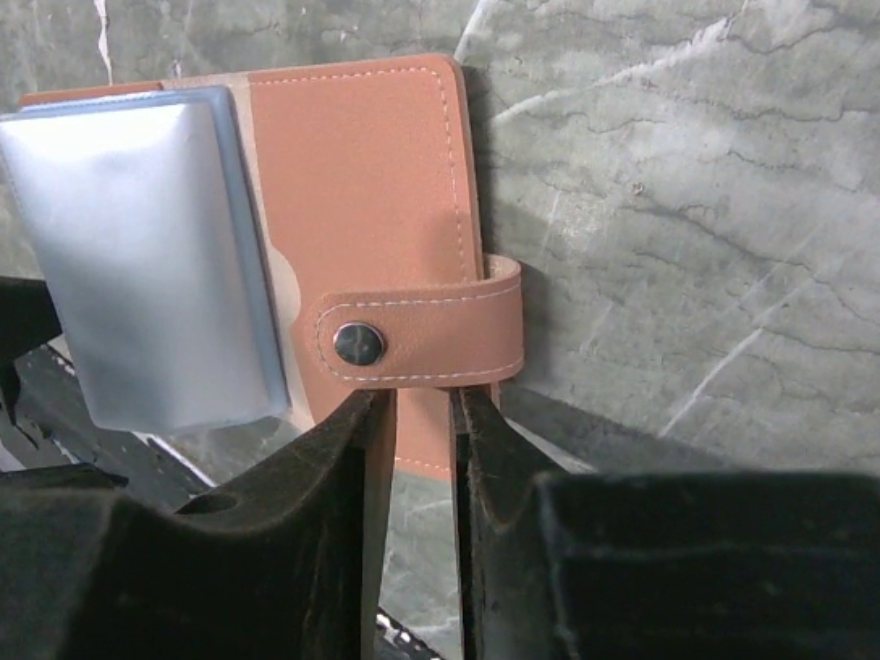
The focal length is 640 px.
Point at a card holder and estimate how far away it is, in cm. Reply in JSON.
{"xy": [131, 190], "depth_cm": 16.6}
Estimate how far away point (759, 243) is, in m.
0.104
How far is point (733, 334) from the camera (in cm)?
11.2
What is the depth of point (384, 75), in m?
0.129
